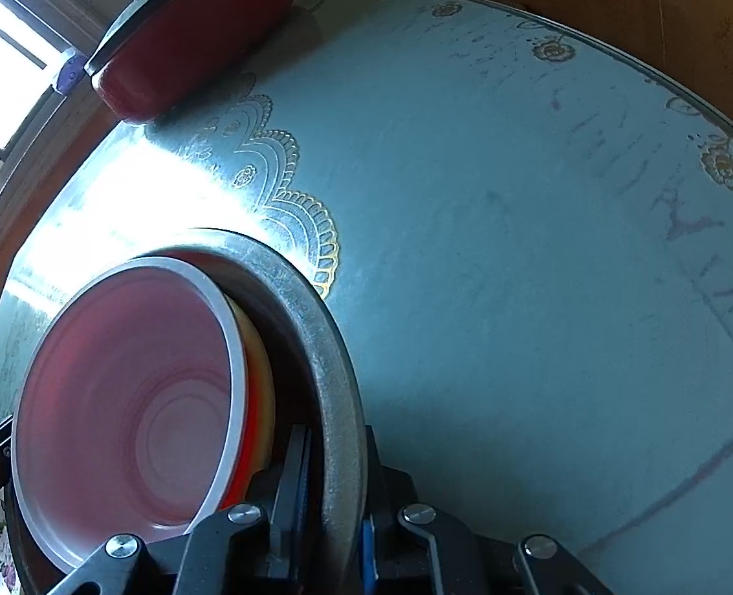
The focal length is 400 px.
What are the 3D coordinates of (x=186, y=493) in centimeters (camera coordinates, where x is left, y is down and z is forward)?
(7.0, 7.7, 13.1)

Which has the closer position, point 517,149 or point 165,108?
point 517,149

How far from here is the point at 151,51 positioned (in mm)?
369

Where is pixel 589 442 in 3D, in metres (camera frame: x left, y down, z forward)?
(-0.070, 0.043, 0.104)

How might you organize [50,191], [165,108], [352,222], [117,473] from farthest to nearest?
[50,191] > [165,108] > [352,222] > [117,473]

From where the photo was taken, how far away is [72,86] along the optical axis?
94.6 cm

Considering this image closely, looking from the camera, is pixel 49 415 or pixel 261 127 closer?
pixel 49 415

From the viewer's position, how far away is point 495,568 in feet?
0.206

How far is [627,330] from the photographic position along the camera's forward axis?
11.3cm

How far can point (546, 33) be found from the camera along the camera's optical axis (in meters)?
0.202

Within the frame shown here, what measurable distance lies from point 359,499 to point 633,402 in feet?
0.295

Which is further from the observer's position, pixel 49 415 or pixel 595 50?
pixel 595 50

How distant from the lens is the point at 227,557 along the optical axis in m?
0.058

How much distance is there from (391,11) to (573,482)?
39.6cm

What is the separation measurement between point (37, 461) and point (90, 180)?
0.646 meters

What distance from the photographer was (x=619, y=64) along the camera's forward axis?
165 millimetres

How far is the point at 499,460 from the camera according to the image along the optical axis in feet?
0.374

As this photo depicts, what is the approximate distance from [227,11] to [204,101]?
12.3cm

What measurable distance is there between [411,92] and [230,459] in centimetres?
22.7

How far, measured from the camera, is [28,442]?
0.111m

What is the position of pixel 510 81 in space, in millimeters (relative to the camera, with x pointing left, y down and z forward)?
(-84, -124, 193)

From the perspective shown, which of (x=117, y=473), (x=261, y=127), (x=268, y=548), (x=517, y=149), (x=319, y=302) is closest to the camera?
(x=268, y=548)

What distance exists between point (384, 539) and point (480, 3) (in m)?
0.361
